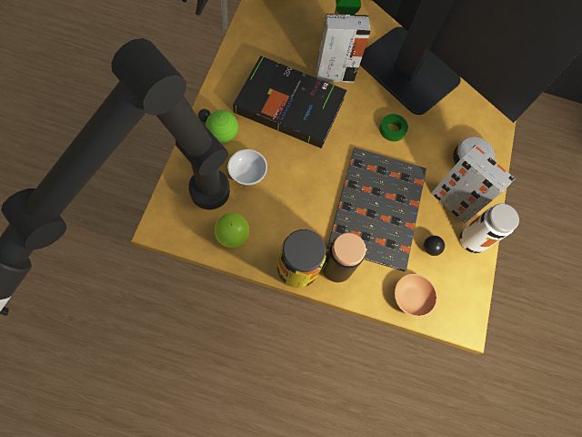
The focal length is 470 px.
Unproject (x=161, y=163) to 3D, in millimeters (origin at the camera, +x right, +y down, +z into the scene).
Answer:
(-562, -239, 2053)

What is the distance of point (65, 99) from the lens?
2.128m

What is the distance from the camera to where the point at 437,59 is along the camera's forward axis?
3.825 ft

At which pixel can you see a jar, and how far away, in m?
(301, 258), 0.830 m

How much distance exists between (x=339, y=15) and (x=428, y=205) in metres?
0.444

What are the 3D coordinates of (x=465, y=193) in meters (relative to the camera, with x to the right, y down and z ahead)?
(0.350, -0.050, 0.952)

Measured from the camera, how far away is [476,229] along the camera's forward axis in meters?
0.930

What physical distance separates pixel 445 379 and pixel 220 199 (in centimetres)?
130.8

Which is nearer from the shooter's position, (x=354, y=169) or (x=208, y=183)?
(x=208, y=183)

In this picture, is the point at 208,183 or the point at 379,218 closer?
the point at 208,183

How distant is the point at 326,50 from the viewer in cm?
102.6

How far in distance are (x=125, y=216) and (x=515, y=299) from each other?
64.96 inches

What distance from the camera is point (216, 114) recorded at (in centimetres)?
99.9

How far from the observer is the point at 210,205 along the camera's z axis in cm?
96.1

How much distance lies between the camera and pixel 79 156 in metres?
0.629

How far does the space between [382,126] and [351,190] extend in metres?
0.177

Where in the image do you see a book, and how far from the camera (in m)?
(289, 101), 1.061 m

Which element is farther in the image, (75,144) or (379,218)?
(379,218)

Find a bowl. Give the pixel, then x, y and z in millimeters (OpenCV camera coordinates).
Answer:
(247, 167), at (-94, -111, 1025)

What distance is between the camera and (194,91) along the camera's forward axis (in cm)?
219.8
